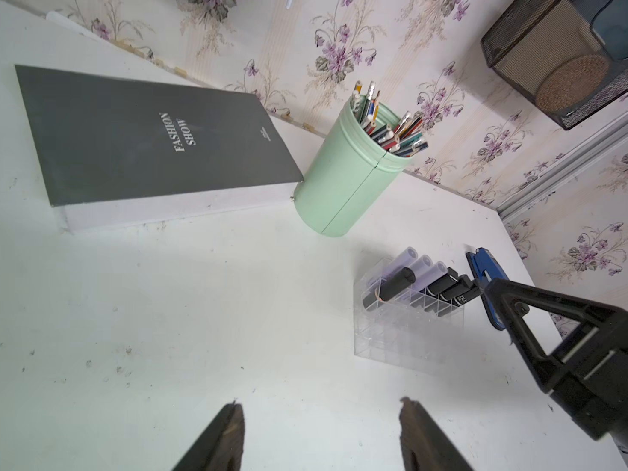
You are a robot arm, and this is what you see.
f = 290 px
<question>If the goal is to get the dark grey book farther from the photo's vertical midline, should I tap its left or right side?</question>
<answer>right</answer>
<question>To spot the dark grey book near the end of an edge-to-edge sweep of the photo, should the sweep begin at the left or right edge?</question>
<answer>right</answer>
